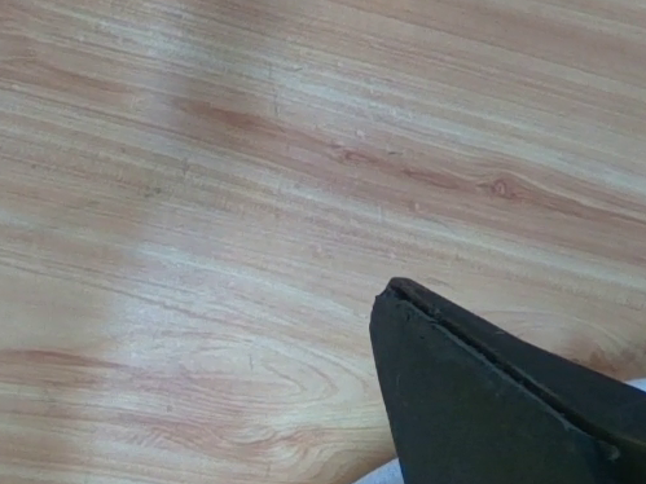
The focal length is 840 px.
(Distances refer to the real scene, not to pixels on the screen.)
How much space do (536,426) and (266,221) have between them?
19.3cm

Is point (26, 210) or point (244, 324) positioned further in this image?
point (244, 324)

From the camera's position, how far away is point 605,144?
1.013 feet

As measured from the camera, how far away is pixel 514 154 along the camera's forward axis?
30.1 cm

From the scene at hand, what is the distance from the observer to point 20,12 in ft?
0.80

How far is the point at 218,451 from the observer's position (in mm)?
299

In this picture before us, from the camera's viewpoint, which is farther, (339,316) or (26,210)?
(339,316)

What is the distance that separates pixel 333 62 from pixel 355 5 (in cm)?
1.9

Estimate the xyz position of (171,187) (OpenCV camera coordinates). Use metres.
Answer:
(-0.050, -0.018, 0.271)

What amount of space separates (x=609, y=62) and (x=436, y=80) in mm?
59

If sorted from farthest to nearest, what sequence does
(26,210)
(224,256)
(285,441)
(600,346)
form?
(600,346), (285,441), (224,256), (26,210)

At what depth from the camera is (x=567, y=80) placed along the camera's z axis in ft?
0.98

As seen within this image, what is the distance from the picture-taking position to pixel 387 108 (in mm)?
285

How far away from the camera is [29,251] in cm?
26.3

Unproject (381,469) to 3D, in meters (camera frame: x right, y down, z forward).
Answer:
(0.018, 0.078, 0.303)

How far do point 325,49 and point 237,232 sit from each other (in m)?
0.07

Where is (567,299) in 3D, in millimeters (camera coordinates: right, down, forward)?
(82, 19, 320)

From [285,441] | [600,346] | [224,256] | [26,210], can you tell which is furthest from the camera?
[600,346]

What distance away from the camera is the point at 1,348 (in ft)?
0.88

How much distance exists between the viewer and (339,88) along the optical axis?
0.914 feet

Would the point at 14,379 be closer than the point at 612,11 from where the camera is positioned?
Yes

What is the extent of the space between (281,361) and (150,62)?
0.11 m
